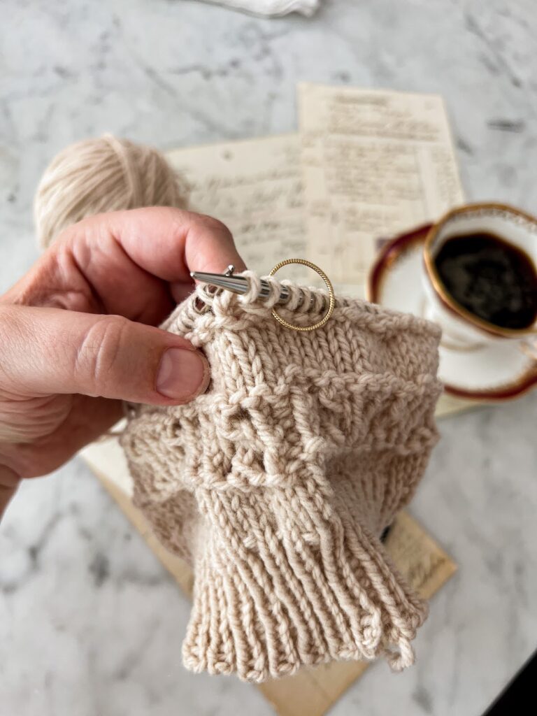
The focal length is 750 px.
1. Find the distance between the knitting needle at (238,284) and the camera.
1) 131 millimeters
2) 235 millimeters
2)
2. What's the front-to-back distance from the gold ring at (327,285) to the surface at (475,219), relative to the camera?
1) 113 millimeters
2) 15 millimeters
3) 57 millimeters
4) 29 millimeters
1)
3. For this image, determine the depth of the aged paper at (370,171).
1) 205 millimeters
2) 440 millimeters
3) 44 millimeters
4) 95 millimeters
2)
4. If I'm looking through this camera, how far away is the surface at (240,148)?
1) 442 millimeters
2) 104 millimeters
3) 214 millimeters
4) 911 millimeters
1)
5. Order the surface at (398,491) and the surface at (84,590) by distance to the camera: which is closest?
1) the surface at (398,491)
2) the surface at (84,590)
1)
